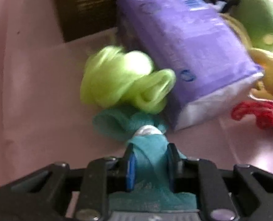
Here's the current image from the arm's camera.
In this image, the depth of the spot at [16, 62] is roughly 26.1 centimeters.
distance from the lime puff near [124, 80] to the teal cloth near [146, 152] is roughly 6.7 centimeters
The distance of the pink sheet near [4, 36] from the spot at [16, 62] is about 8.8 centimeters.
Of the spot at [135, 122] and the teal cloth near [146, 152], the lower depth value goes to the teal cloth near [146, 152].
